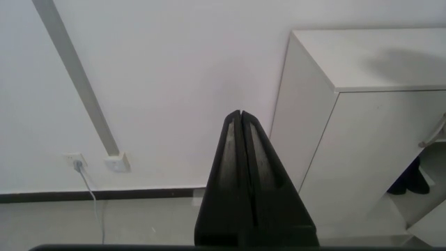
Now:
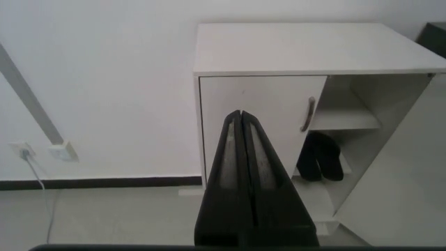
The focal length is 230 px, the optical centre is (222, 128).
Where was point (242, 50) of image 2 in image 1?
[368, 61]
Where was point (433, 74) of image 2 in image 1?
out of view
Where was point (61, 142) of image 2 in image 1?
[117, 153]
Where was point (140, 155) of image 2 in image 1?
[196, 165]
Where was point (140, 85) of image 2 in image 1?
[213, 94]
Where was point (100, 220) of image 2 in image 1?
[153, 233]
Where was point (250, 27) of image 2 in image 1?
[351, 33]
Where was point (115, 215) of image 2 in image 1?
[168, 227]
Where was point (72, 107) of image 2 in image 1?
[137, 118]
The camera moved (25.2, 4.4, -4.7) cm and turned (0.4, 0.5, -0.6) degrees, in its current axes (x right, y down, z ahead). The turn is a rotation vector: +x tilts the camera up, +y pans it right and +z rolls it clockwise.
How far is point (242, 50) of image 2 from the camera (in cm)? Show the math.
In image 1: (368, 61)
Lens distortion: small
Corrected for the turn = (368, 61) rotated by (-0.4, -0.5, 0.6) degrees = (366, 65)
Shift in x = 366 − 242 = 124 px
Pixels from centre = 366 − 222 = 144 px
Depth = (focal length × move right − pixels from centre × move ahead) / shift = (230 × 25.2 − 144 × (-4.7)) / 124 = (5796 − (-676.8)) / 124 = 6472.8 / 124 = 52.2 cm
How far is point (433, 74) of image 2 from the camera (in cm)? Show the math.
In image 1: out of view, so can't triangulate
Depth by eye ≈ 51.7 cm
